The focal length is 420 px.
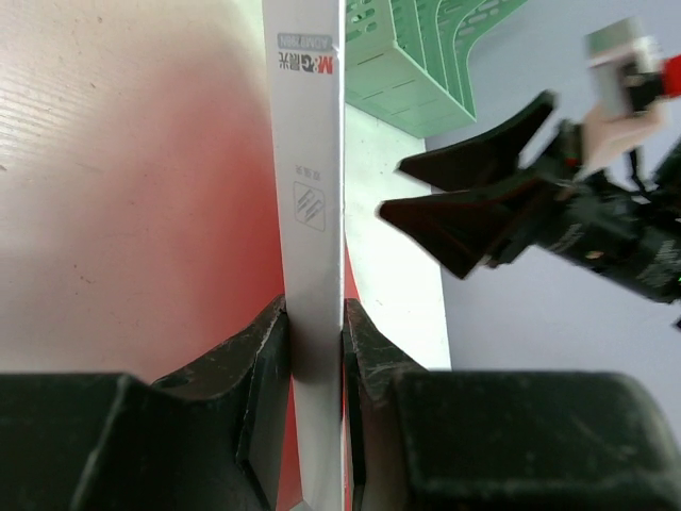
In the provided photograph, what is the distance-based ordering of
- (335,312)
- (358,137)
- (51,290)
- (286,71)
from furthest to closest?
(358,137) → (51,290) → (335,312) → (286,71)

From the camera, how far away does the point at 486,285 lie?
2.254 ft

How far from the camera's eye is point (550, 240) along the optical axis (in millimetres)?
274

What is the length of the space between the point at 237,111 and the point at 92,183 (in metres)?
0.130

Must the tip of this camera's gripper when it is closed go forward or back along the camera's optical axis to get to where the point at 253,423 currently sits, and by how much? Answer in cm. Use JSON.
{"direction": "back", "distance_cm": 7.4}

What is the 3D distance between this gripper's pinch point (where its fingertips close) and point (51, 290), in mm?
118

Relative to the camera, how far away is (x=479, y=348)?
686 millimetres

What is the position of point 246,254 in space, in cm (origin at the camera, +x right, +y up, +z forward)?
(-5.8, 0.3, 28.2)

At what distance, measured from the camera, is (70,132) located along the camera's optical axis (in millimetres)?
194

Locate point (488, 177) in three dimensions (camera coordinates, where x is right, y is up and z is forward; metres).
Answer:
(0.122, 0.064, 0.326)

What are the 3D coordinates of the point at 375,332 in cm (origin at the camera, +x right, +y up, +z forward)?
(1.1, -1.9, 10.6)

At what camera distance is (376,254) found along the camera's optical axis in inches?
18.26

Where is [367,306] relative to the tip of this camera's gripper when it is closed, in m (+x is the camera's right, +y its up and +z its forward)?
(0.041, -0.030, 0.276)

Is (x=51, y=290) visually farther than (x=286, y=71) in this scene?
Yes

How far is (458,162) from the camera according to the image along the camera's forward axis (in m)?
0.324

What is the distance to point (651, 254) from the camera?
0.261 metres

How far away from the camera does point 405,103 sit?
477 mm

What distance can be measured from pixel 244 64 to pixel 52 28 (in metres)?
0.141

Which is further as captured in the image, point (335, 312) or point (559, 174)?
point (559, 174)

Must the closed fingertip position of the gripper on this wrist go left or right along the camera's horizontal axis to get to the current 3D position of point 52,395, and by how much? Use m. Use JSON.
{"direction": "left", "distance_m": 0.017}

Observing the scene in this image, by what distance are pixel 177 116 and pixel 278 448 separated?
21.2 centimetres

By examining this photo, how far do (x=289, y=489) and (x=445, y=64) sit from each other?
1.718ft

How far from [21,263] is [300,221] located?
5.27 inches

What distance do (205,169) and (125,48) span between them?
0.254ft

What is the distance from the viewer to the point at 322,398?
0.438 feet

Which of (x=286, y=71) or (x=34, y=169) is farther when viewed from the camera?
(x=34, y=169)

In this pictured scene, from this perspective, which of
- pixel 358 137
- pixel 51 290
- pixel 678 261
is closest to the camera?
pixel 51 290
